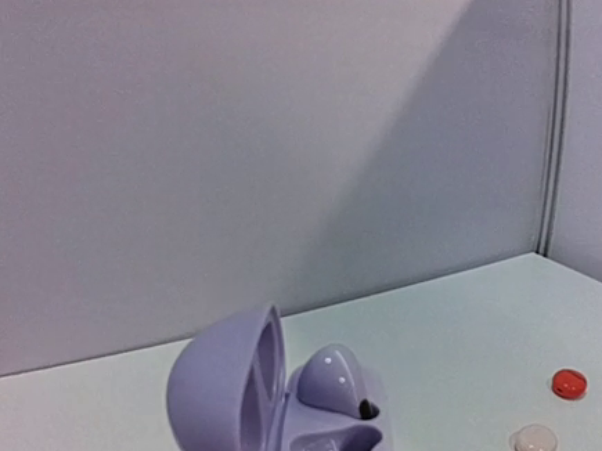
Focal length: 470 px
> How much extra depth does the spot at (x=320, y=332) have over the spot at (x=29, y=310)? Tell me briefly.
Roughly 137 mm.
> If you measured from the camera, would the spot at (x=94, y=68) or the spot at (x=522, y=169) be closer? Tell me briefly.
It's the spot at (x=94, y=68).
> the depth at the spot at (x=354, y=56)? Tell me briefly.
Approximately 680 mm.
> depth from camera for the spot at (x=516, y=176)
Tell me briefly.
924 mm from the camera.
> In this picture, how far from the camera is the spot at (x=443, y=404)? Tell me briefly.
It's 533 mm away.
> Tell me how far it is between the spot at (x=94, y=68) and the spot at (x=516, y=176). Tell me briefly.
That's roughly 819 mm.
